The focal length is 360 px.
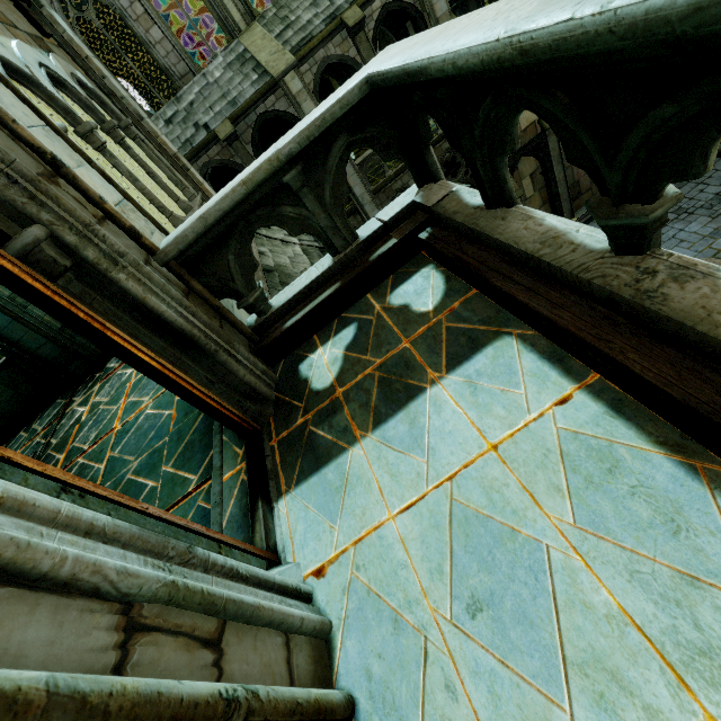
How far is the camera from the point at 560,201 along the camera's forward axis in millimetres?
19297

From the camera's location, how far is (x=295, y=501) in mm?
2201

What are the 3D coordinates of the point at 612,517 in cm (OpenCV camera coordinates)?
(93, 58, 133)

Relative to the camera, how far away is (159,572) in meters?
1.12

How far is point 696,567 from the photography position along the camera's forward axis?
1.14 meters

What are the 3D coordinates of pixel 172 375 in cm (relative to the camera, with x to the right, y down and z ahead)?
(-121, 10, 232)

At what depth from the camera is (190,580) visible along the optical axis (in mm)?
1236

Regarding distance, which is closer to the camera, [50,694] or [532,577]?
[50,694]

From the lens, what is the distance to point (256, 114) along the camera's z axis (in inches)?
545

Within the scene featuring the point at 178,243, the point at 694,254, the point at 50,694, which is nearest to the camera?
the point at 50,694

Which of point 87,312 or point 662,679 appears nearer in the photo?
point 662,679

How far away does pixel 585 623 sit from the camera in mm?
1199

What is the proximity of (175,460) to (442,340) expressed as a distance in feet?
9.34

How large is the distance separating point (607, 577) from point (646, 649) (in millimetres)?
196

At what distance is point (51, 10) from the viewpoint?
15.9 ft

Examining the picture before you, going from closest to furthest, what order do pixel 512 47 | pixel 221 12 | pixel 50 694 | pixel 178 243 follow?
pixel 50 694 → pixel 512 47 → pixel 178 243 → pixel 221 12

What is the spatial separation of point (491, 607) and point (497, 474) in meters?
0.52

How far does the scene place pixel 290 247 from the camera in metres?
6.93

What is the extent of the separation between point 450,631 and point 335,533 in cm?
73

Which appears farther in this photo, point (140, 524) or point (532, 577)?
point (140, 524)

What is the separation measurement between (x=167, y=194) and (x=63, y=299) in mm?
3767

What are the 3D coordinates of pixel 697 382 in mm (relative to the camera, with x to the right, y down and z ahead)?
(1180, 77, 1261)

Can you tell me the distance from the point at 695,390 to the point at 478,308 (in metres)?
1.26
